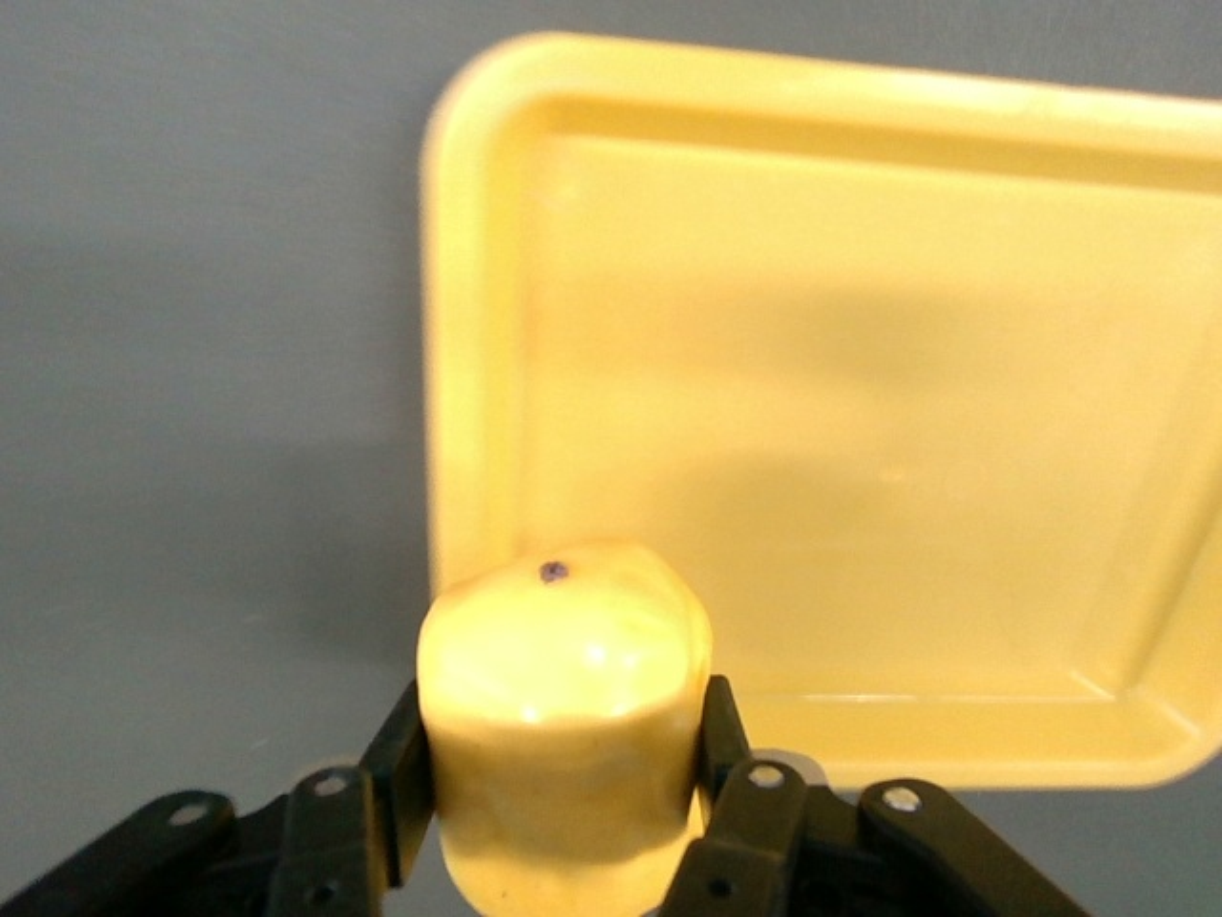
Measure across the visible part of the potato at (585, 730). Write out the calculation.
Real span ≈ 5.0 cm
Opposite edges: (426, 730), (697, 730)
Span in pixels = 697 - 426 = 271 px
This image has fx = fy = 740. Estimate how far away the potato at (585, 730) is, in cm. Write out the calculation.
Distance = focal length × real span / span in pixels = 740 × 5.0 / 271 = 13.7 cm
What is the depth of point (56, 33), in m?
0.208
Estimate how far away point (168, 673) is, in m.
0.298
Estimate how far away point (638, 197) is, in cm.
23.5
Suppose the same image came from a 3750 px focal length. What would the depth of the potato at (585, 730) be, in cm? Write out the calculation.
Distance = focal length × real span / span in pixels = 3750 × 5.0 / 271 = 69.2 cm
